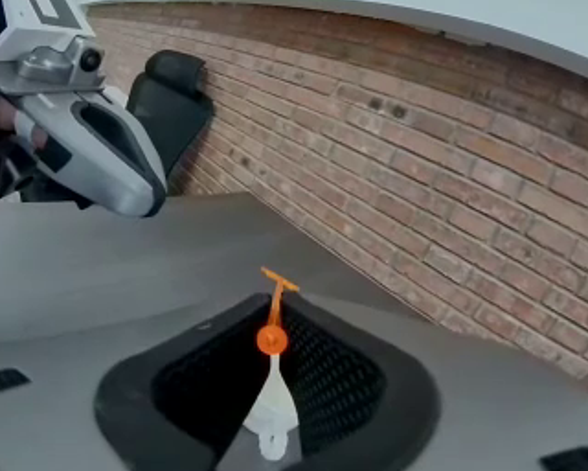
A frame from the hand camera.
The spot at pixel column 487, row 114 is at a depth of 0.53 m.
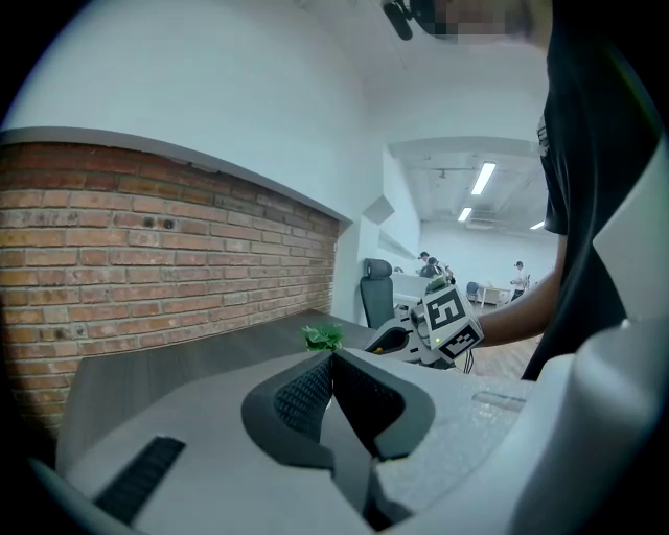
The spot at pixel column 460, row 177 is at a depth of 2.55 m.
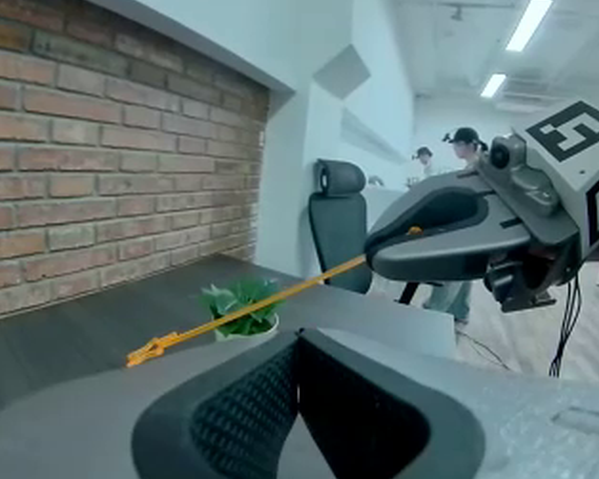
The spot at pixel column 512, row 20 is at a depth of 2.29 m.
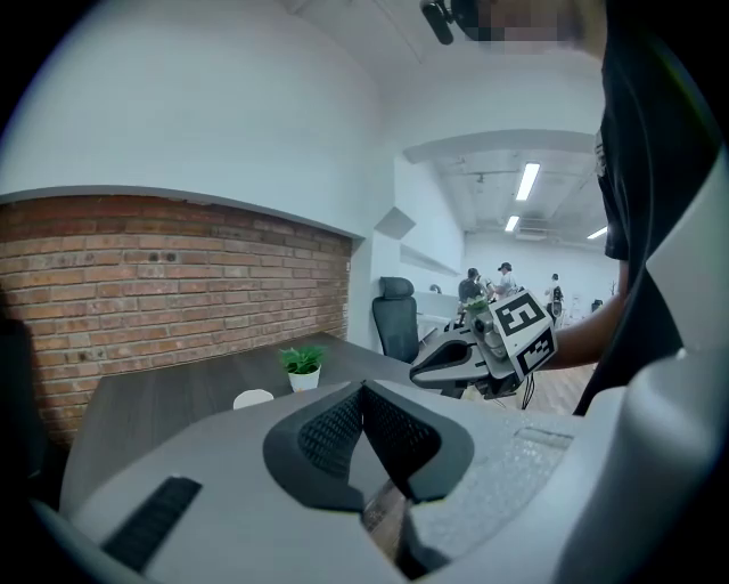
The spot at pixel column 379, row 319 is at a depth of 1.11 m.
